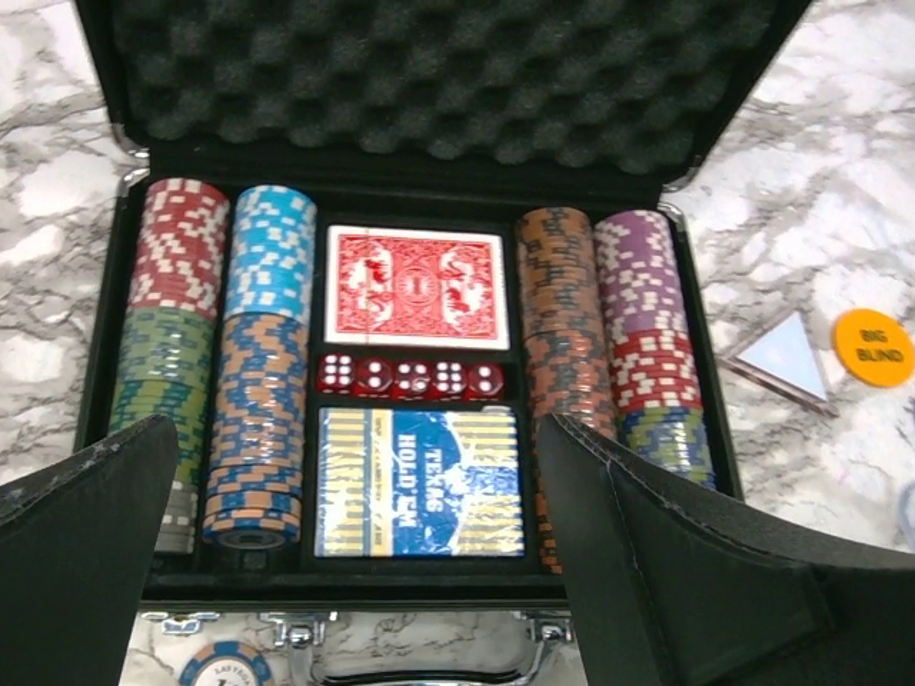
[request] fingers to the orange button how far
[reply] 14 inches away.
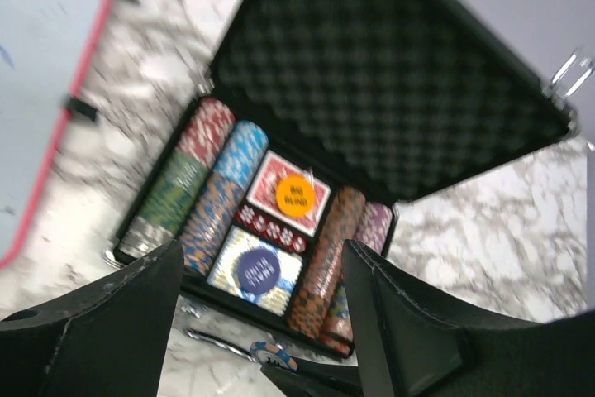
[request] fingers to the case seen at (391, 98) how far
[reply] 10 inches away.
